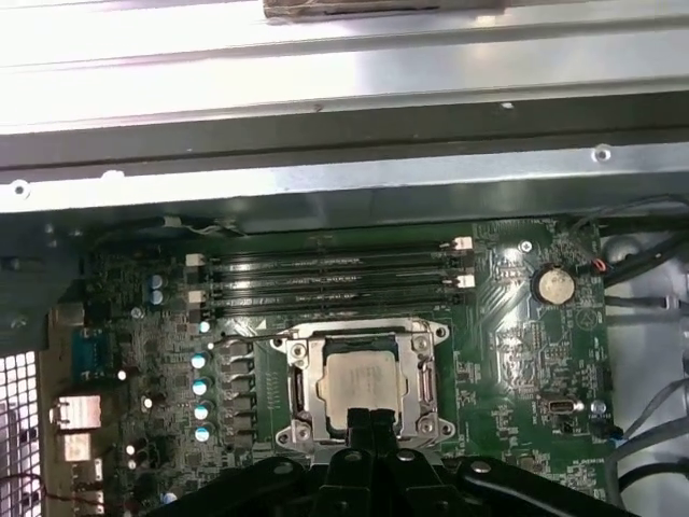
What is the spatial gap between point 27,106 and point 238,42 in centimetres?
14.6

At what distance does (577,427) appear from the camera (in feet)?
0.80

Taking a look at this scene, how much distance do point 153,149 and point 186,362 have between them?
17.6 centimetres

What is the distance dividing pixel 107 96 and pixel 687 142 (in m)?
0.31

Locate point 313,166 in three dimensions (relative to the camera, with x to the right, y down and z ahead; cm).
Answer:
(-0.7, -2.3, 10.0)

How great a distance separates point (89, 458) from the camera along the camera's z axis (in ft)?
0.72

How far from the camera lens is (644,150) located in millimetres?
99

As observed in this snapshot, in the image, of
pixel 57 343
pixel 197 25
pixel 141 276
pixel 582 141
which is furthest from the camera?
pixel 197 25

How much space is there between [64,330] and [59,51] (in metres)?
0.19

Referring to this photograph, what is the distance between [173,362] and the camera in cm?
24.8

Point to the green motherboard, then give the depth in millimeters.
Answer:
(517, 357), 244 millimeters

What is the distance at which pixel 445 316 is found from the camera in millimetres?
246

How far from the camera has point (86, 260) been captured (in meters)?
0.25

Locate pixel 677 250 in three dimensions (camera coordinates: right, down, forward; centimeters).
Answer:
(19.9, -0.8, 25.0)

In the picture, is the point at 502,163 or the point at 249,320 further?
the point at 249,320

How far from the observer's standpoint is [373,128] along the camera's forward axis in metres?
0.10

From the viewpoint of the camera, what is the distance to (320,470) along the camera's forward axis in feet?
0.37

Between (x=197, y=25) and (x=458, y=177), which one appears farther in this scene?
(x=197, y=25)
